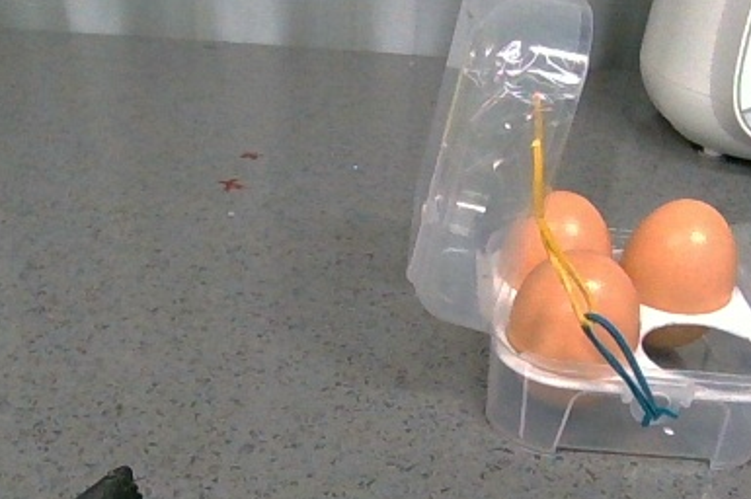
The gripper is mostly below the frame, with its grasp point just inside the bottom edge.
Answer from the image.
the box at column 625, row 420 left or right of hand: right
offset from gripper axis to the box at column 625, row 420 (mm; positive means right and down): 66, 76
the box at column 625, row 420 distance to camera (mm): 244
